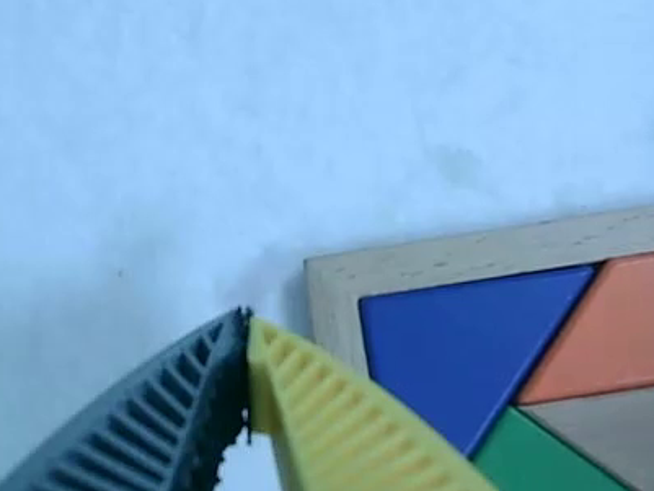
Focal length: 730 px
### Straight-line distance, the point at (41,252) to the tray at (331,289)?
I get 6.4cm.

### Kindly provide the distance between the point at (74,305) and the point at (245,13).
Estimated: 7.8cm.

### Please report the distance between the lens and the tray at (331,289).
About 15.0cm.

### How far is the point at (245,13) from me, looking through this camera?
Depth: 17.1cm.

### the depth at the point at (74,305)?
15.6cm.

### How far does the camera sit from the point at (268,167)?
The depth is 16.4cm.

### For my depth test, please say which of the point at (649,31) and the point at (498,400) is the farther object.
The point at (649,31) is deeper.

